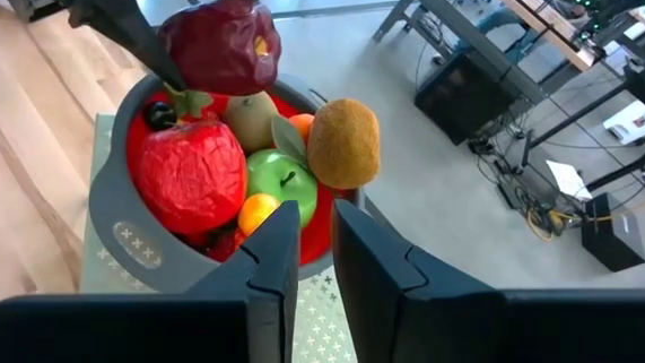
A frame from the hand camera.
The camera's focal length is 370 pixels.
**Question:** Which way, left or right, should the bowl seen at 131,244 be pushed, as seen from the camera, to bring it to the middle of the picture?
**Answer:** Right.

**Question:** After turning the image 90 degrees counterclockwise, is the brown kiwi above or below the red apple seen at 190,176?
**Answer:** Above.

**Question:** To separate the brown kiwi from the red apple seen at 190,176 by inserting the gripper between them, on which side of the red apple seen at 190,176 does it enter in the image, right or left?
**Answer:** Right.

